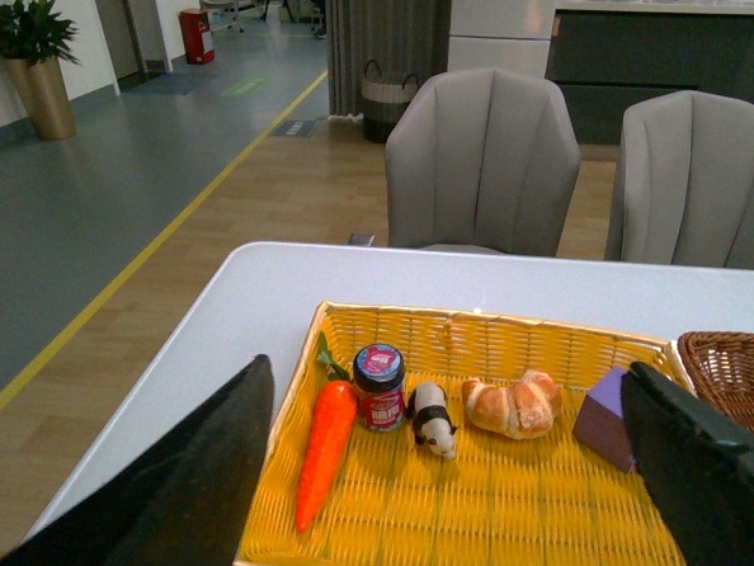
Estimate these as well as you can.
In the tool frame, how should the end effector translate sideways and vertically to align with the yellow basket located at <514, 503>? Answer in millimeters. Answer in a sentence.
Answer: The gripper should go 93 mm to the right and 321 mm down.
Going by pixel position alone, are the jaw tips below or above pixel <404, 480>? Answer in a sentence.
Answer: The jaw tips appear above pixel <404, 480> in the frame.
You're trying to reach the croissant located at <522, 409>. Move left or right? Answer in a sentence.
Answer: Relative to the gripper, the croissant located at <522, 409> is on the right.
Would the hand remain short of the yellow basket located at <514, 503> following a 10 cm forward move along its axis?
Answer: yes
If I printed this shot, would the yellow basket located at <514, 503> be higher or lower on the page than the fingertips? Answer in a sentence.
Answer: In the shot, the yellow basket located at <514, 503> appears lower than the fingertips.
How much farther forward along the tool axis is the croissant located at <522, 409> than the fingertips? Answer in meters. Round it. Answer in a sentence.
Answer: Looking down the gripper's axis, the fingertips are behind the croissant located at <522, 409> by 0.26 m.
